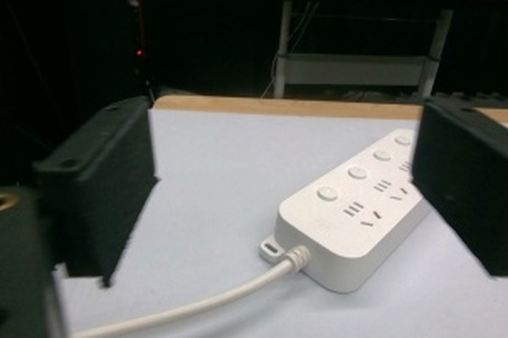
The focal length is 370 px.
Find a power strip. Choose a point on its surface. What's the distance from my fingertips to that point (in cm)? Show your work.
Where the fingertips would meet: at (290, 142), depth ≈ 11.2 cm
Power strip: at (359, 207), depth ≈ 26.9 cm
Forward = object depth − fingertip depth = 26.9 − 11.2 = 15.7 cm
Right of the fingertips ≈ 6.5 cm
Down from the fingertips ≈ 5.1 cm
Distance = √(forward² + right² + down²) = √(15.7² + 6.5² + 5.1²) = 17.7 cm
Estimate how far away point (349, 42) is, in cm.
220.5
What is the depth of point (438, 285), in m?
0.251
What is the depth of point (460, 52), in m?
2.295
